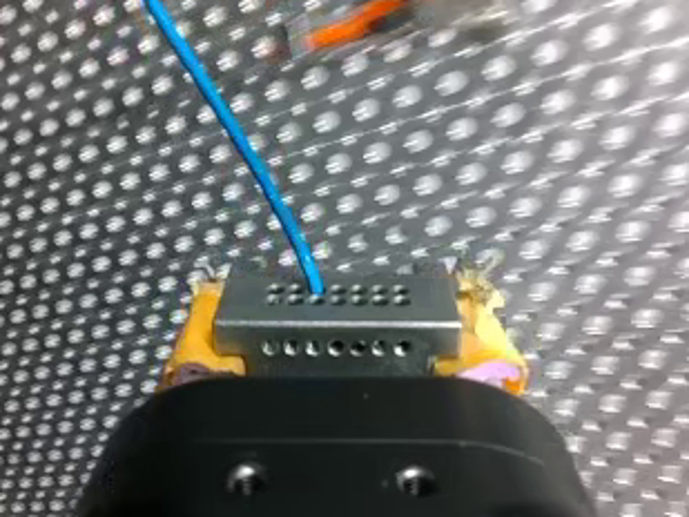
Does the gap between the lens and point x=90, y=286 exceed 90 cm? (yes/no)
No.
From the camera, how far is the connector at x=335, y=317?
11.9 cm.
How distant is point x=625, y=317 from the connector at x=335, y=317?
22.3 cm.
